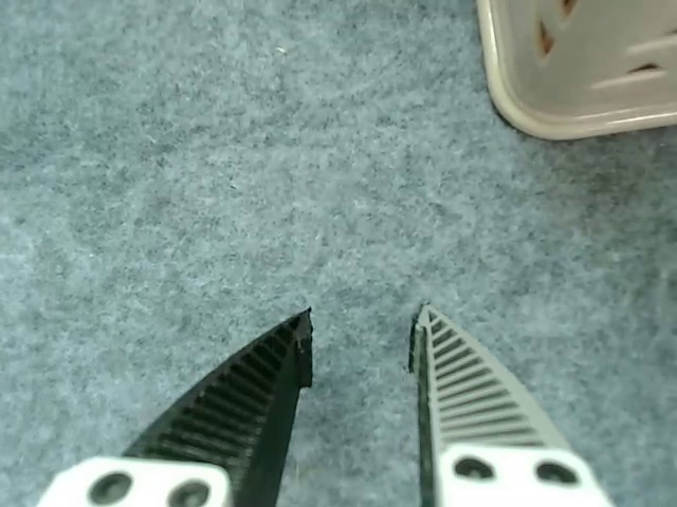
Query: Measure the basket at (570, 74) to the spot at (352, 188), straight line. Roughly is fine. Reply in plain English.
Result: I get 6 centimetres.
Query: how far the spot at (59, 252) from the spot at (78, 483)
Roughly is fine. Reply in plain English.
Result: It comes to 9 centimetres.
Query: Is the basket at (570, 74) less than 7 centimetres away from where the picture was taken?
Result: no
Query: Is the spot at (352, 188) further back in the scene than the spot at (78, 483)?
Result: yes
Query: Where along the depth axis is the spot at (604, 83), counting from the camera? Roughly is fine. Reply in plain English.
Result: I'd say 10 centimetres.
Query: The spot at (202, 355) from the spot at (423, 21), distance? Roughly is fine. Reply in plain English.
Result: Looks like 11 centimetres.
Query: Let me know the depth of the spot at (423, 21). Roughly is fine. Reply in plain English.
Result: The spot at (423, 21) sits about 13 centimetres away.
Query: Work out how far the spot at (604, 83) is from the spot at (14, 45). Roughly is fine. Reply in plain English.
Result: They're about 16 centimetres apart.
